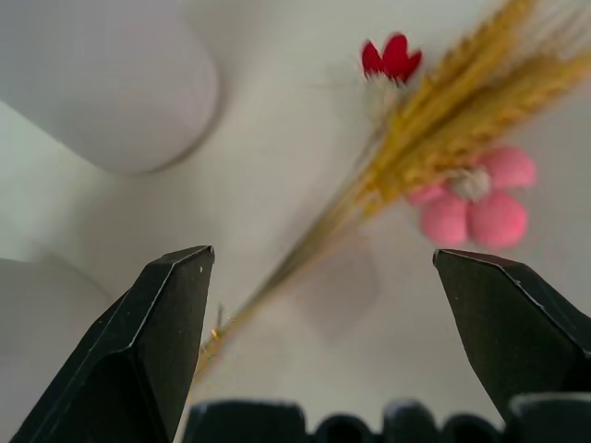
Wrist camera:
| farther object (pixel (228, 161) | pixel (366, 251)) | Pixel (228, 161) |
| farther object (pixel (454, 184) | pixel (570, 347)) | Pixel (454, 184) |
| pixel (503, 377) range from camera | 2.9 inches |
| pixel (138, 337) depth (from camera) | 2.3 inches |
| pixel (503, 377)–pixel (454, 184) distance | 3.7 inches |
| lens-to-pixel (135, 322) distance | 2.4 inches |
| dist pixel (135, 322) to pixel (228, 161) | 5.6 inches |
